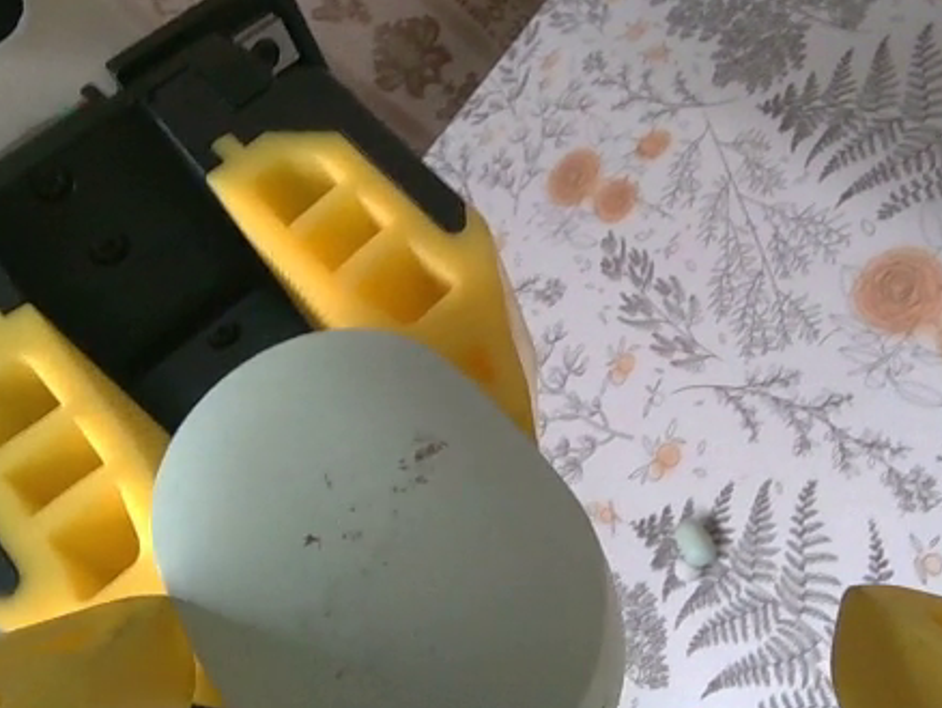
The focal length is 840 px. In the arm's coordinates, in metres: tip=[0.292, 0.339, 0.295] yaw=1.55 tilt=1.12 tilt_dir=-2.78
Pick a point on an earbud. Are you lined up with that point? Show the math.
Earbud: at (693, 543)
Going straight down, the gripper lands at: (513, 629)
Offset right in the picture ~ -0.100 m, after correcting for the viewing angle (in raw pixels, the point is right of the landing spot)
Offset up in the picture ~ 0.088 m
Picture right, in the arm's axes = (cos(yaw), sin(yaw)) = (cos(1.55), sin(1.55)) = (0.021, 1.000)
Picture up, in the arm's axes = (-sin(yaw), cos(yaw)) = (-1.000, 0.021)
Move = offset right * picture right + offset up * picture up = -0.100 * (0.021, 1.000) + 0.088 * (-1.000, 0.021) = (-0.090, -0.098) m
Goal = tip + move = (0.292, 0.339) + (-0.090, -0.098) = (0.202, 0.241) m
Length of the move = sqrt((-0.090)**2 + (-0.098)**2) = 0.133 m
Lined up (within 0.02 m)? 0.133 >= 0.02, so no
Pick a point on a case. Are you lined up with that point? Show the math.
Case: at (379, 579)
Going straight down, the gripper lands at: (513, 629)
Offset right in the picture ~ -0.001 m
Offset up in the picture ~ 0.002 m
Picture right, in the arm's axes = (cos(yaw), sin(yaw)) = (cos(1.55), sin(1.55)) = (0.021, 1.000)
Picture up, in the arm's axes = (-sin(yaw), cos(yaw)) = (-1.000, 0.021)
Move = offset right * picture right + offset up * picture up = -0.001 * (0.021, 1.000) + 0.002 * (-1.000, 0.021) = (-0.002, -0.001) m
Goal = tip + move = (0.292, 0.339) + (-0.002, -0.001) = (0.290, 0.338) m
Length of the move = sqrt((-0.002)**2 + (-0.001)**2) = 0.002 m
Lined up (within 0.02 m)? 0.002 < 0.02, so yes
